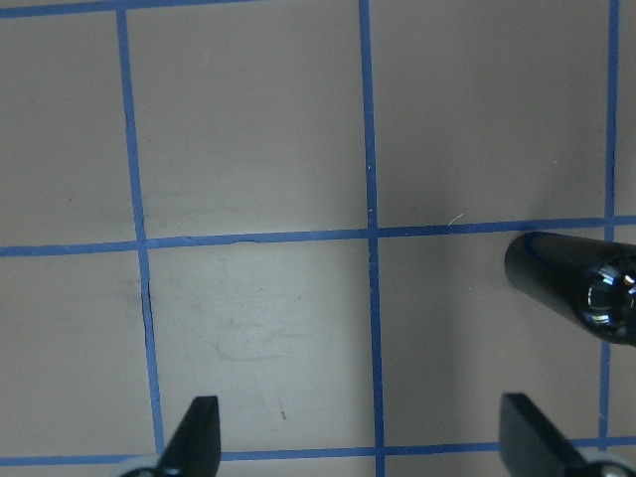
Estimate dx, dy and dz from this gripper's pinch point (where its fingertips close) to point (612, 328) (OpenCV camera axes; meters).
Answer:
(0.188, 0.004, 0.154)

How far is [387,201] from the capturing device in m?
0.470

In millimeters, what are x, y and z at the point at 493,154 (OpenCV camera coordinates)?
(172, -84, 463)

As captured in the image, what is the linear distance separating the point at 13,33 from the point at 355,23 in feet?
1.125

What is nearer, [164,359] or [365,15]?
[365,15]

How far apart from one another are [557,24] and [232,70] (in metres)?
0.323

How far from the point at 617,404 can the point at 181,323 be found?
47.4 centimetres

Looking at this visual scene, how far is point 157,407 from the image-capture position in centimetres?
50.0

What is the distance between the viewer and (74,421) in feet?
1.651

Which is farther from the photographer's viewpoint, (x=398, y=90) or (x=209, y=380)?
(x=209, y=380)

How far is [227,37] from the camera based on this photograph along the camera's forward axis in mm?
455

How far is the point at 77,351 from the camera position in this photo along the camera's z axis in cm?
49.4

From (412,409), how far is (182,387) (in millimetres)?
250

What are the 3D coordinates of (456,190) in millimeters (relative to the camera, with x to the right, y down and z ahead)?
(137, -48, 468)

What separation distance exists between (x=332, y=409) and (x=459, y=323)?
0.541 feet

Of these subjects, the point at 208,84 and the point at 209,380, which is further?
the point at 209,380

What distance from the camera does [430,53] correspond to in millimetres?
453

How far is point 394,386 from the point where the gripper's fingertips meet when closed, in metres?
0.352

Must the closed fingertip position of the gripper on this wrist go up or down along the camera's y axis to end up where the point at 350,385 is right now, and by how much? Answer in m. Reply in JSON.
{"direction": "down", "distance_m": 0.100}

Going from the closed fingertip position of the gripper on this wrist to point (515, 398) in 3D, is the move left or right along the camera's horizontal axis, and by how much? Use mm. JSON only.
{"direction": "right", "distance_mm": 47}

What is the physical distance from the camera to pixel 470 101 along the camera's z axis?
45.8 centimetres

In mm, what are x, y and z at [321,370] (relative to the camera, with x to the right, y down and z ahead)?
(-1, 142, 491)

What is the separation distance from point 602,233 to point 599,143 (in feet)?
0.297

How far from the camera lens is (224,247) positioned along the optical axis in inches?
18.85

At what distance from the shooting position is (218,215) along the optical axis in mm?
475
